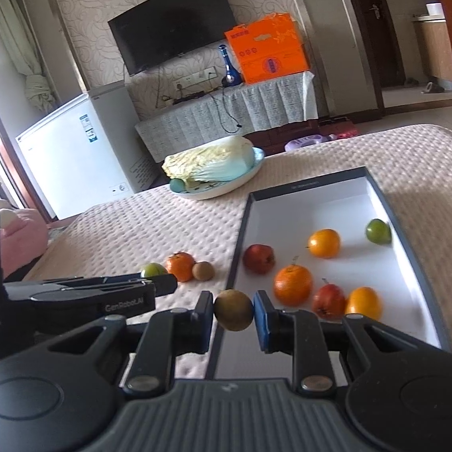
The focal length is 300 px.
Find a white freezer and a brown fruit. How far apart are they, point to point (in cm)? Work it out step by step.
White freezer: pixel (83, 152), depth: about 181.3 cm
Brown fruit: pixel (233, 310), depth: about 12.6 cm
Difference in the image plane: about 114.3 cm
Depth difference = 181.3 - 12.6 = 168.7 cm
Distance = sqrt(difference in the image plane^2 + depth difference^2) = sqrt(114.3^2 + 168.7^2) = 203.8 cm
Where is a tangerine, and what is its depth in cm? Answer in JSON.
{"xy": [179, 266], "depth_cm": 35.7}
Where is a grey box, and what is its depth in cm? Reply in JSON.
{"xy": [310, 186], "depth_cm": 39.9}
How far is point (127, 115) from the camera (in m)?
2.008
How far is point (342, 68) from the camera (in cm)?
180.9
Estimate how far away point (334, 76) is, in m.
1.851
